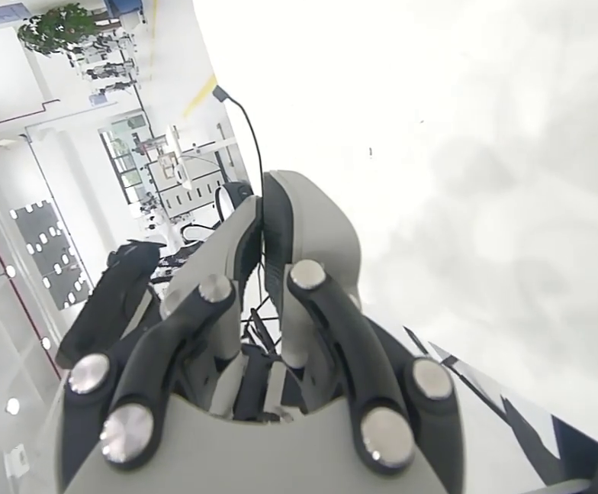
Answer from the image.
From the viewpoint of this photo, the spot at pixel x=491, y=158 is 9.1in away.
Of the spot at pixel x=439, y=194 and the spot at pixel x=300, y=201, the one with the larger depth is the spot at pixel x=439, y=194.
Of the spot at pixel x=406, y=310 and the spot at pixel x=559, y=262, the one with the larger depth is the spot at pixel x=406, y=310.
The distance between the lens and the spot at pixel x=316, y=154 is 17.2in.
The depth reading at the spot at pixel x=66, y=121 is 200.8in.
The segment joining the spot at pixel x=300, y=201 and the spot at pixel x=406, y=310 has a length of 12.9in.
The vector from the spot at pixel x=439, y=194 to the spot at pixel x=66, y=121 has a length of 261.9in.
